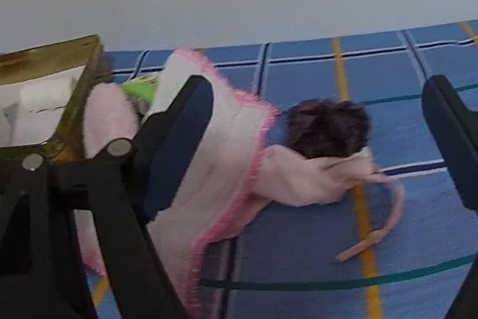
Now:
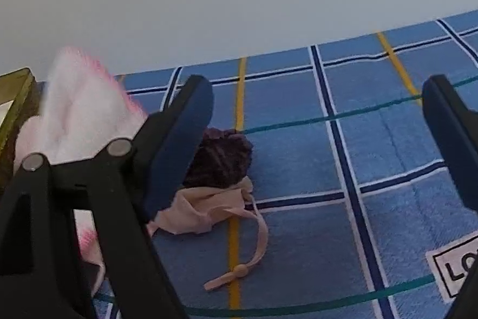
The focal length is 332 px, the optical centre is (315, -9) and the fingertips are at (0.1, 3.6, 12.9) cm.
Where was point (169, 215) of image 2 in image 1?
[294, 185]
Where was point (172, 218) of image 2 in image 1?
[297, 189]
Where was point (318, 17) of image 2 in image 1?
[394, 2]
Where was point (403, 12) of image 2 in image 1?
out of view
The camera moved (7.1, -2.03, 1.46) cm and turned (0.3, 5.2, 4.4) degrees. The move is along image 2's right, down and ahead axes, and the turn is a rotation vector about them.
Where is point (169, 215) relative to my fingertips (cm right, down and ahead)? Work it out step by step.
Match in image 1: (294, 185)
Lens distortion: too large to triangulate
Depth ≈ 14.5 cm
Right of the camera ≈ -8.4 cm
Down from the camera ≈ 12.9 cm
Offset = (right, down, depth) - fingertips = (-8.4, 12.9, 14.5) - (0.1, 3.6, 12.9) = (-8.5, 9.3, 1.6) cm
Between the fingers? no
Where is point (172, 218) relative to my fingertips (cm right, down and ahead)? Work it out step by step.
Match in image 1: (297, 189)
Lens distortion: too large to triangulate
Depth ≈ 14.6 cm
Right of the camera ≈ -8.3 cm
Down from the camera ≈ 13.2 cm
Offset = (right, down, depth) - fingertips = (-8.3, 13.2, 14.6) - (0.1, 3.6, 12.9) = (-8.4, 9.6, 1.7) cm
Between the fingers? no
